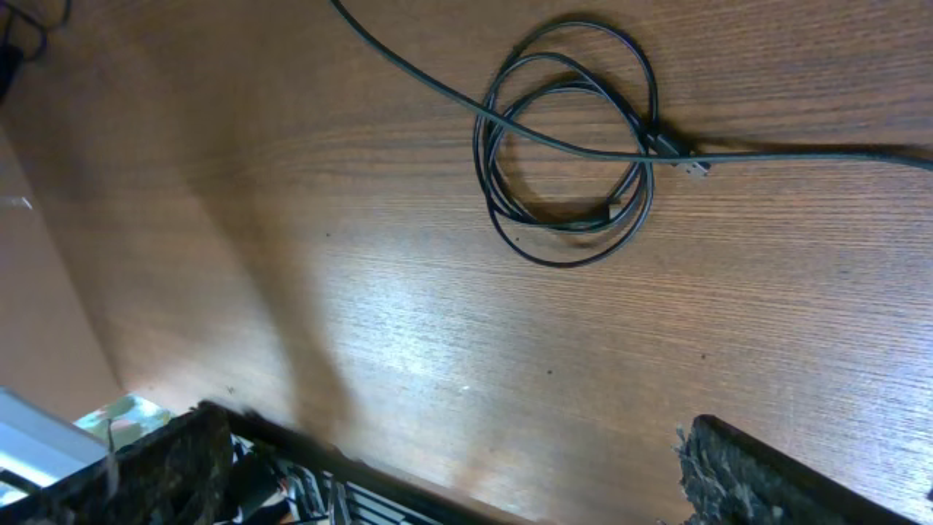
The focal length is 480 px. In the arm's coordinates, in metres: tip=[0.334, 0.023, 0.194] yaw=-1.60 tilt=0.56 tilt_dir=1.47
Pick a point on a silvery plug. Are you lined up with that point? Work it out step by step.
Silvery plug: pixel (697, 166)
Going straight down, the gripper lands at: (664, 205)
Gap right in the image ≈ 0.012 m
Gap up in the image ≈ 0.023 m
Image right, in the arm's axes = (cos(yaw), sin(yaw)) = (cos(-1.60), sin(-1.60)) = (-0.029, -1.000)
Image up, in the arm's axes = (-sin(yaw), cos(yaw)) = (1.000, -0.029)
Move = gap right × image right + gap up × image up = 0.012 × (-0.029, -1.000) + 0.023 × (1.000, -0.029) = (0.023, -0.013) m
Target = tip + move = (0.334, 0.023) + (0.023, -0.013) = (0.357, 0.010) m
Length of the move = √(0.023² + (-0.013)²) = 0.026 m
Lined up (within 0.02 m)? 0.026 ≥ 0.02, so no
